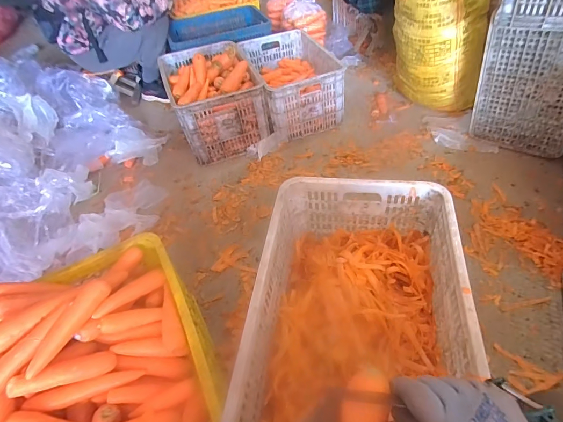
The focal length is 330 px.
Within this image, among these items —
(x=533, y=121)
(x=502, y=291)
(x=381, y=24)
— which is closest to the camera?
(x=502, y=291)

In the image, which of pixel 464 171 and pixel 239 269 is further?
pixel 464 171

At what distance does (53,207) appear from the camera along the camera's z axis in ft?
4.21

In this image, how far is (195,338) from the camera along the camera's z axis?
66.4 cm

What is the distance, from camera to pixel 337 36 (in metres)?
2.24

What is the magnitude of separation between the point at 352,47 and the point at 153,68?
1.28 meters

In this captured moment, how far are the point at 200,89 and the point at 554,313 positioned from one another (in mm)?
1493

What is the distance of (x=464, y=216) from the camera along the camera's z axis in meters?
1.11

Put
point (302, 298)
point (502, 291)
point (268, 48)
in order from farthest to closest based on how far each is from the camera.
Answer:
1. point (268, 48)
2. point (502, 291)
3. point (302, 298)

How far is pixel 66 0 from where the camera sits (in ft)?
5.50

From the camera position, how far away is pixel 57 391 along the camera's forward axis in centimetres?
65.3

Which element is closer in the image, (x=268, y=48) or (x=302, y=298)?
(x=302, y=298)

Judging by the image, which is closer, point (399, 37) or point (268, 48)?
point (399, 37)

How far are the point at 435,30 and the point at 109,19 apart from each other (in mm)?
1533

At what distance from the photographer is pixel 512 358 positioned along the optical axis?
31.18 inches

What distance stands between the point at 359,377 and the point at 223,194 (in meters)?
1.13

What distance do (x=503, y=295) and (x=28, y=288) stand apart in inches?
47.69

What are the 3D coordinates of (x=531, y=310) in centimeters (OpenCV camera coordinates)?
(71.9, 28.7, 87.7)

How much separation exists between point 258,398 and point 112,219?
0.91 meters

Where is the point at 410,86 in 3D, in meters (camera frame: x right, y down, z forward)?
(0.645, -0.623, 1.589)

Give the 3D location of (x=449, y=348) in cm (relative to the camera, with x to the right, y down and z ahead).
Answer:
(35.5, 29.0, 66.1)

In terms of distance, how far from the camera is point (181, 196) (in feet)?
4.61

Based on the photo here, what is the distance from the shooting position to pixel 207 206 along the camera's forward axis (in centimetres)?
133.4
